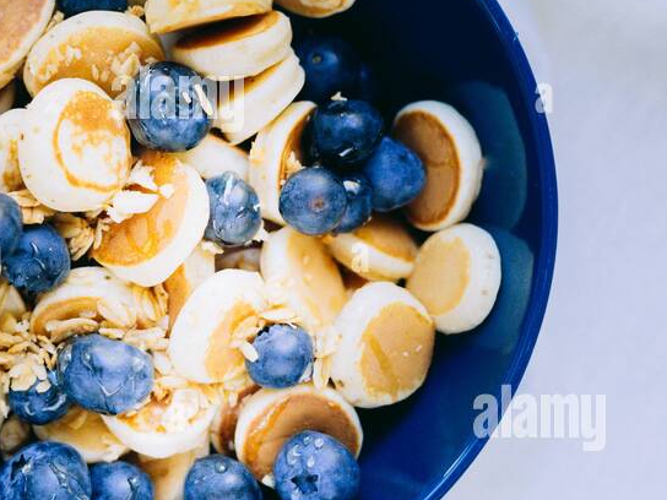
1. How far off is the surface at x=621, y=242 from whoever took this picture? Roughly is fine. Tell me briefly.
Looks like 430 millimeters.
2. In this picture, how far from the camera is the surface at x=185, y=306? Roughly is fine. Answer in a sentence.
I'd estimate 391 millimeters.
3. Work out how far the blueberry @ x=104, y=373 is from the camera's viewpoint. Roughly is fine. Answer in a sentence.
It's 377 millimeters away.
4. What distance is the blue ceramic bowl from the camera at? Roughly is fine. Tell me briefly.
Roughly 407 millimeters.
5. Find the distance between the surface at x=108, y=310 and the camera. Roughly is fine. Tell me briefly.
Around 385 millimeters.
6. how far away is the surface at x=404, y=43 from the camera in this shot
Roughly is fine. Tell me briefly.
405 millimeters.
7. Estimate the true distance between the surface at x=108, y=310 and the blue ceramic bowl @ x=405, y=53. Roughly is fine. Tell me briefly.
About 76 millimeters, straight-line.
